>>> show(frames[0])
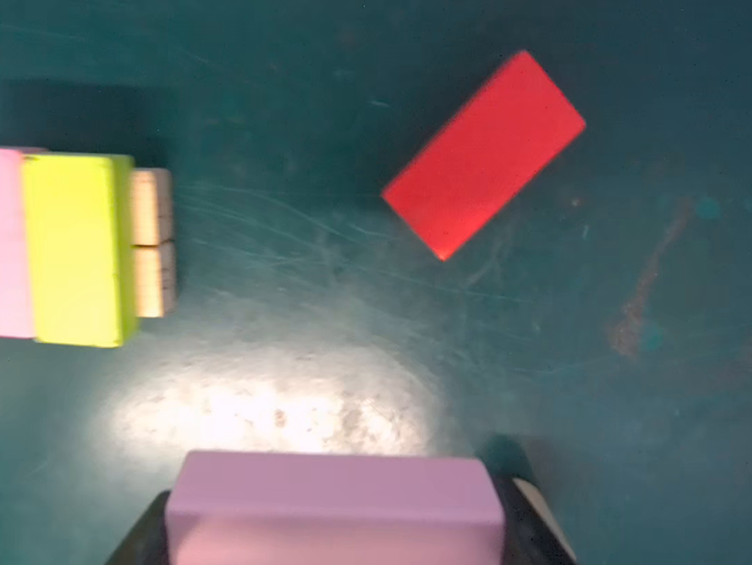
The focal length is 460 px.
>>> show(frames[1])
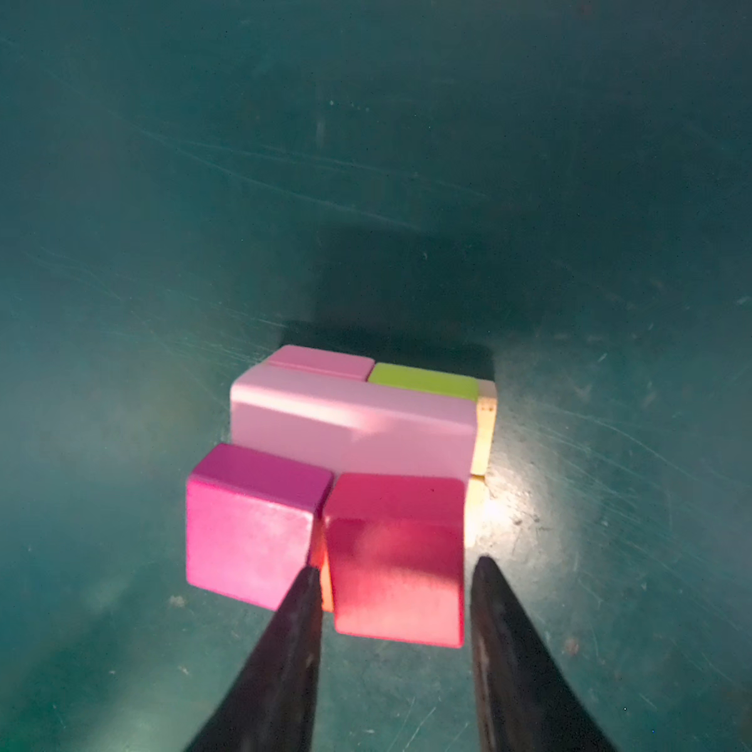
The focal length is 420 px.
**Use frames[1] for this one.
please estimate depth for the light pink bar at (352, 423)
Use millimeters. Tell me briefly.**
Roughly 98 mm from the viewpoint.

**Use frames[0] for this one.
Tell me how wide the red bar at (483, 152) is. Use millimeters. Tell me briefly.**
Probably around 31 mm.

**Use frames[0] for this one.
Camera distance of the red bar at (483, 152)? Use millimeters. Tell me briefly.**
The red bar at (483, 152) sits about 148 mm away.

